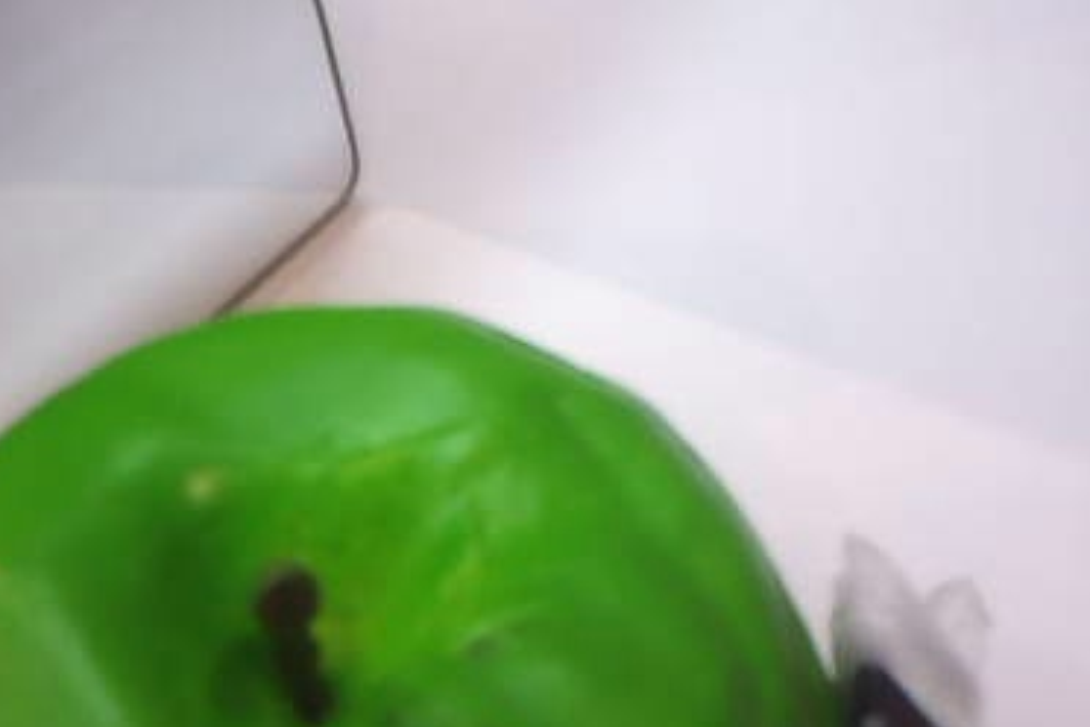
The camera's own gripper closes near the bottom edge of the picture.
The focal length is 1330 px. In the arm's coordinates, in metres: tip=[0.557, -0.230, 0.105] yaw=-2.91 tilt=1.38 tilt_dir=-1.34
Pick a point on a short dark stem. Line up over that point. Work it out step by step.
Short dark stem: at (288, 602)
Where the gripper would land: (328, 718)
Gap right in the image ≈ -0.002 m
Gap up in the image ≈ 0.004 m
Image right, in the arm's axes = (cos(yaw), sin(yaw)) = (cos(-2.91), sin(-2.91)) = (-0.973, -0.230)
Image up, in the arm's axes = (-sin(yaw), cos(yaw)) = (0.230, -0.973)
Move = gap right * image right + gap up * image up = -0.002 * (-0.973, -0.230) + 0.004 * (0.230, -0.973) = (0.003, -0.003) m
New position = tip + move = (0.557, -0.230) + (0.003, -0.003) = (0.560, -0.233) m
Length of the move = sqrt(0.003^2 + (-0.003)^2) = 0.004 m
Lined up already (within 0.02 m)? 0.004 < 0.02, so yes
